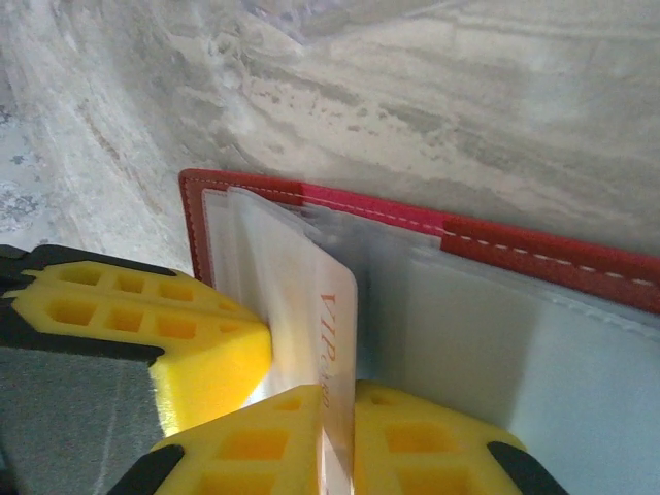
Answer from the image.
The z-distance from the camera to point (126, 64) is 17cm.
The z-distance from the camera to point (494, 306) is 6cm.
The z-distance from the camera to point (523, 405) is 6cm.
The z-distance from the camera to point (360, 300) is 8cm.
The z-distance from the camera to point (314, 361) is 9cm.
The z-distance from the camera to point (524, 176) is 6cm.
